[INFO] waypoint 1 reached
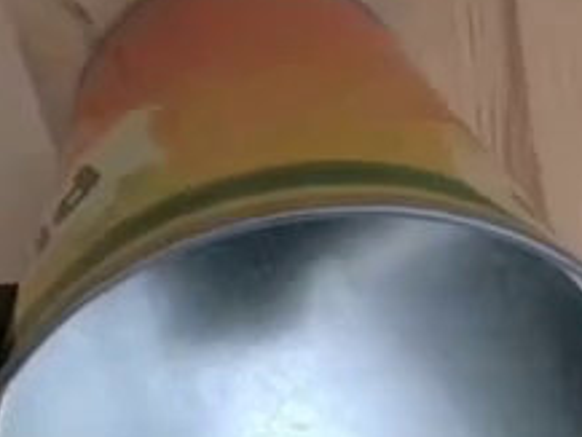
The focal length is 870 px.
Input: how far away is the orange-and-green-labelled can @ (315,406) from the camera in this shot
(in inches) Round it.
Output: 3
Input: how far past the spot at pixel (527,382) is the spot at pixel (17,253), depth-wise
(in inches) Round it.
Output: 3
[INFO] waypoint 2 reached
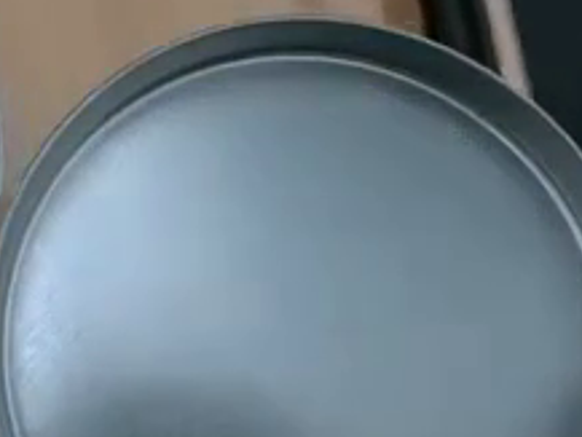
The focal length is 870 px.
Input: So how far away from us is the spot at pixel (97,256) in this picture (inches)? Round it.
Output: 4
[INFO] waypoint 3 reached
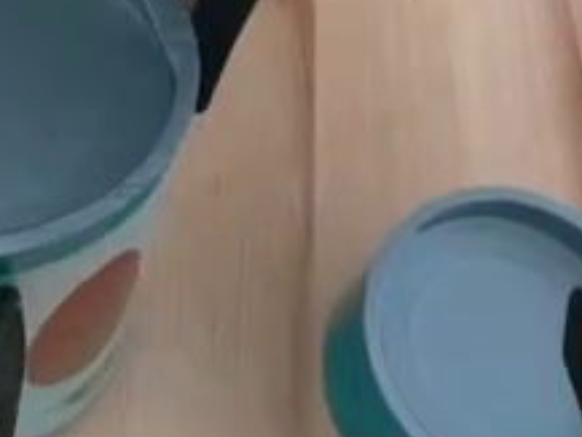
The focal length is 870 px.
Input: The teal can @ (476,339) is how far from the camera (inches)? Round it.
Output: 7
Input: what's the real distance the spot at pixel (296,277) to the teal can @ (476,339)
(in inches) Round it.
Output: 2
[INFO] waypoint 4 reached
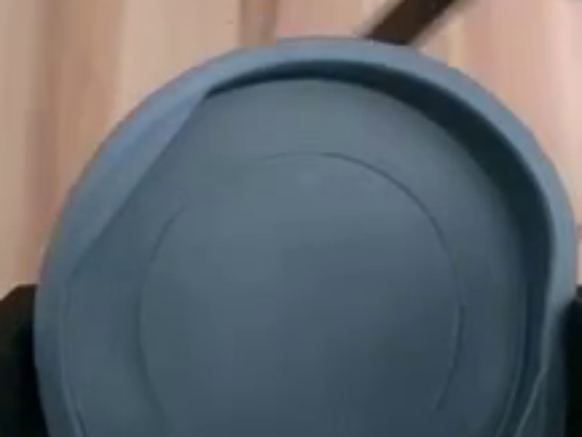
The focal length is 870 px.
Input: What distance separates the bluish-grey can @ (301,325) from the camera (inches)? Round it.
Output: 4
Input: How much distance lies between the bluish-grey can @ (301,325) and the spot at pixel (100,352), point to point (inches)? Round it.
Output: 1
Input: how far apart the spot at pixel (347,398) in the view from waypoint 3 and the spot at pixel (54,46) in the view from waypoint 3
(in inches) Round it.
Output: 4
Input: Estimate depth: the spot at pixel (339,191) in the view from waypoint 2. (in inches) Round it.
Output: 4
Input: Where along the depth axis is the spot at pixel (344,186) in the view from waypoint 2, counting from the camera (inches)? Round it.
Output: 4
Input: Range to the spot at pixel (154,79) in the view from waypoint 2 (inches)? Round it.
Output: 4
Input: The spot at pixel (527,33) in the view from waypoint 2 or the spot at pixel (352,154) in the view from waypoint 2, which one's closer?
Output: spot at pixel (352,154) in the view from waypoint 2
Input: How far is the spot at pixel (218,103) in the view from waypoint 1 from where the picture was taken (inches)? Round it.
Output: 4
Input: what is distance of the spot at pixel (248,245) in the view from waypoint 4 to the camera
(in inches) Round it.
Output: 4
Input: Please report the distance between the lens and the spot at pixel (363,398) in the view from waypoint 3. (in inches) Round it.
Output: 7
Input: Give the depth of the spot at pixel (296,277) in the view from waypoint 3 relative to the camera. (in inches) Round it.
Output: 8
